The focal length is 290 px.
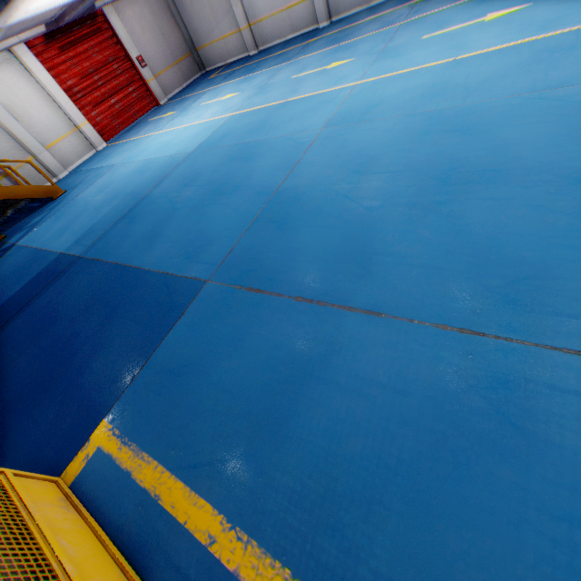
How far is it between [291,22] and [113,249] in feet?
45.6

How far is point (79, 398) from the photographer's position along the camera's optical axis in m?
3.36

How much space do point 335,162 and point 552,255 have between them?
324 cm

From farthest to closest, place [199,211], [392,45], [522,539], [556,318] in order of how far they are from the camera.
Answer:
[392,45], [199,211], [556,318], [522,539]

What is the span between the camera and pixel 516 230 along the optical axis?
2.71 meters

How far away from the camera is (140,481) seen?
246cm

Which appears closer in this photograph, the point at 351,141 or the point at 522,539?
the point at 522,539

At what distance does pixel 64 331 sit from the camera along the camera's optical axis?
14.4 feet

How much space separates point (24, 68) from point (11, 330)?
38.3 feet

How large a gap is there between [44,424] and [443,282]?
4.51 metres

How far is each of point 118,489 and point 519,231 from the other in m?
4.24

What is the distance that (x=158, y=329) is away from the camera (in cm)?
363

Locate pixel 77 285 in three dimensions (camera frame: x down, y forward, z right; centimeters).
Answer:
(-9, 522, -383)

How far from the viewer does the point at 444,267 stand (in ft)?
8.95

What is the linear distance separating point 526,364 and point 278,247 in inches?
109

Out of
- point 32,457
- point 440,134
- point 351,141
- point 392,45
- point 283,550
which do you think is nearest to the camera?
point 283,550

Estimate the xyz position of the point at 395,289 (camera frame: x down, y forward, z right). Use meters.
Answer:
(-0.01, 2.77, 1.00)

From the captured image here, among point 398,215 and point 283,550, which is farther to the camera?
point 398,215

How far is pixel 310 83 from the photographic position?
797cm

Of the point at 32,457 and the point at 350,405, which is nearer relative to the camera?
the point at 350,405

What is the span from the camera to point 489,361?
2092 mm

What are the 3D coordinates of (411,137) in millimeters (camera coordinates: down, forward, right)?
(-2304, 4375, 1825)

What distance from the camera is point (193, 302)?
3.73 m
